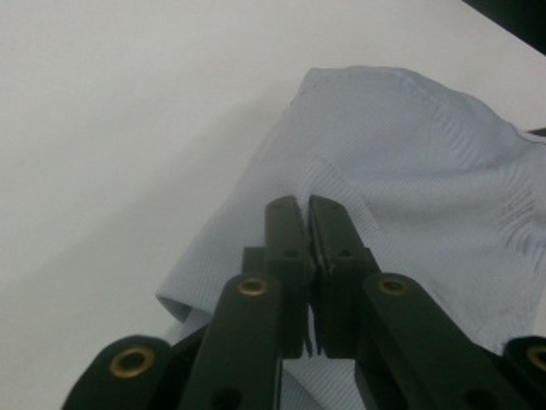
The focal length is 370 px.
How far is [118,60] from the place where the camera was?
253mm

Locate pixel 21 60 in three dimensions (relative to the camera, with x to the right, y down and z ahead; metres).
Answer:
(-0.161, -0.092, 0.232)

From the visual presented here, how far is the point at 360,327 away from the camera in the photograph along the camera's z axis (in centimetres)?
7.4

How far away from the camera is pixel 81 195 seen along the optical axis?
19.7cm

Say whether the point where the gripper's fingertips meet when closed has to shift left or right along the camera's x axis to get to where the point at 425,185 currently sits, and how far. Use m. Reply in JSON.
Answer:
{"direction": "right", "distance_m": 0.060}

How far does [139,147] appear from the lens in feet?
0.727

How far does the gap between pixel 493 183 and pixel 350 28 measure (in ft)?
0.768

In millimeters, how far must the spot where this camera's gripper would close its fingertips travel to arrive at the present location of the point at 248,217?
21

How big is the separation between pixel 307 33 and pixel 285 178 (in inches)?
9.56

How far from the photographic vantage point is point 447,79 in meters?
0.344

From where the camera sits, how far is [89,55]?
24.9 centimetres

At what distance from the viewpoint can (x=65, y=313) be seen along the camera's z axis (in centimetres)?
16.6

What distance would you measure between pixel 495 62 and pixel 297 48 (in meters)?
0.221

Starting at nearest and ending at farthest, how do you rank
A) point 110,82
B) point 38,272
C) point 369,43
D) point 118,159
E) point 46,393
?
point 46,393, point 38,272, point 118,159, point 110,82, point 369,43

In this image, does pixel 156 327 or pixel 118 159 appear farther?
pixel 118 159

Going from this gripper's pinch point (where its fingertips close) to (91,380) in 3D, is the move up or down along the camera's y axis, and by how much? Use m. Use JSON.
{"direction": "down", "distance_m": 0.018}

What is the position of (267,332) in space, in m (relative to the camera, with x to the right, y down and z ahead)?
(-0.001, 0.021, 0.061)

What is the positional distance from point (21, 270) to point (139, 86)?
0.137m

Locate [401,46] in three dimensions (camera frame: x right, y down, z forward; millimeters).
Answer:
(122, -150, 353)

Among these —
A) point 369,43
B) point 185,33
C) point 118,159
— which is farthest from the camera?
point 369,43

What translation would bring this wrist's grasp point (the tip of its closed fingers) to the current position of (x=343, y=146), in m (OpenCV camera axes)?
(0.021, -0.032, 0.039)

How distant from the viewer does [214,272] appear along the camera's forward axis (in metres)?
0.119

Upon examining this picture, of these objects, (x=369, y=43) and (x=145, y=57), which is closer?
(x=145, y=57)

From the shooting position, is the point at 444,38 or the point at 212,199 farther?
the point at 444,38

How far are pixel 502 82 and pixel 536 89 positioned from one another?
4.0 centimetres

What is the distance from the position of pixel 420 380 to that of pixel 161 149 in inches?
8.04

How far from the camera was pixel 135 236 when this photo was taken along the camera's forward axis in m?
0.193
